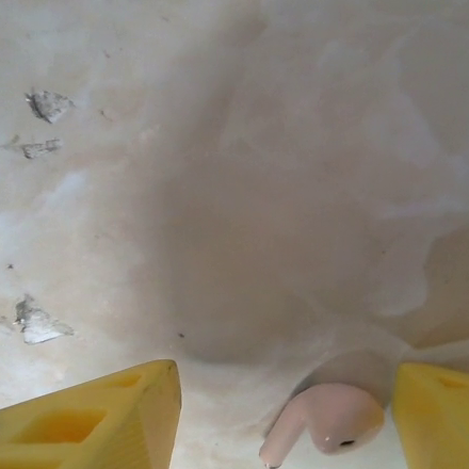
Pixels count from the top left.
- Tell me the gap between the fingertips and the pinkish earbud at (342,417). (in inches) Answer in JSON.
- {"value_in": 0.5}
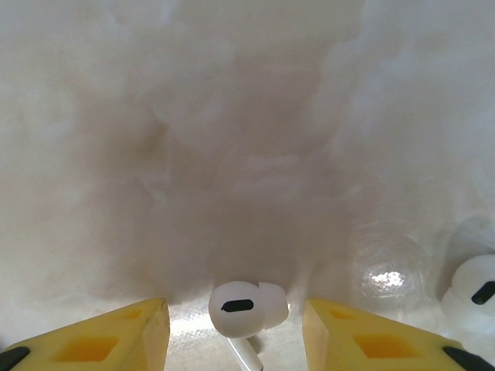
- Tell me the gap between the fingertips and the white earbud at (244,309). (in inches) Answer in JSON.
- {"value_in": 0.4}
